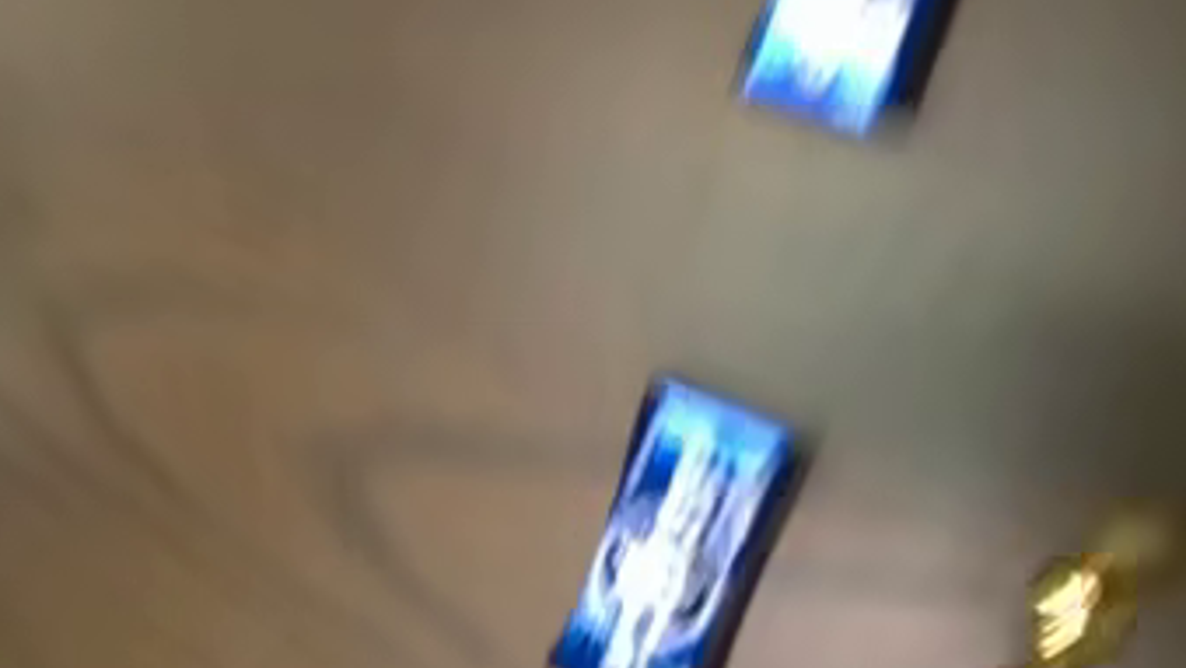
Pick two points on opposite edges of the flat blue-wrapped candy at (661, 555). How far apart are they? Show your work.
Actual size ≈ 3.8 cm
Opposite edges: (601, 532), (754, 593)
Apparent size = √((754 − 601)² + (593 − 532)²) = 165 px
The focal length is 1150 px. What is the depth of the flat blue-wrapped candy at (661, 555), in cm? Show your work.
Distance = focal length × actual size ÷ apparent size = 1150 × 3.8 ÷ 165 = 26.5 cm
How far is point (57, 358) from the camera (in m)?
0.367
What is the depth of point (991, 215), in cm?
25.7
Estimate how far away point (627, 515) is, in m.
0.266
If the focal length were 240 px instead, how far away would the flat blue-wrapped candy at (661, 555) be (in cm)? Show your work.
Distance = focal length × actual size ÷ apparent size = 240 × 3.8 ÷ 165 = 5.5 cm
